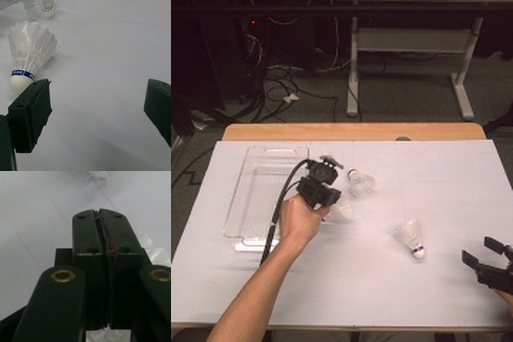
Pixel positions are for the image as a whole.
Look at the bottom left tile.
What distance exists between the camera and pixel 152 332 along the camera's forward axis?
0.075 meters

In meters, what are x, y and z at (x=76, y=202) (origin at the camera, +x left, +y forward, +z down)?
(0.006, 0.179, -0.036)

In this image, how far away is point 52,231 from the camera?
0.569ft

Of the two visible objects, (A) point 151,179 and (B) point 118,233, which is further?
(A) point 151,179

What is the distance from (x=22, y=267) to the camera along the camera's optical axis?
0.549 ft

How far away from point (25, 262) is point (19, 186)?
0.167 ft

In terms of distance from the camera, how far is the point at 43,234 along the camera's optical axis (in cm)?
17.3

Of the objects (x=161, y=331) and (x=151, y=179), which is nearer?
(x=161, y=331)

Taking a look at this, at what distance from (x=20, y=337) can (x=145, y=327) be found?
38 mm

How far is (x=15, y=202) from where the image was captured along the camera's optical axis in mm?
176

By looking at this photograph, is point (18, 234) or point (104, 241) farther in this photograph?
point (18, 234)

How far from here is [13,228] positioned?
172 mm

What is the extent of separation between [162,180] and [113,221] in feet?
0.309

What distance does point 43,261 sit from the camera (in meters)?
0.169

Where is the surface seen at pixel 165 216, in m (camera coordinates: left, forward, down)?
(-0.053, 0.181, -0.027)

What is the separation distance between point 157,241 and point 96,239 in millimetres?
91

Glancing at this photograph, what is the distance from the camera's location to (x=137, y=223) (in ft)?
0.586

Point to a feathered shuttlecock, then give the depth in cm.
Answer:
[159, 256], 17.4 cm
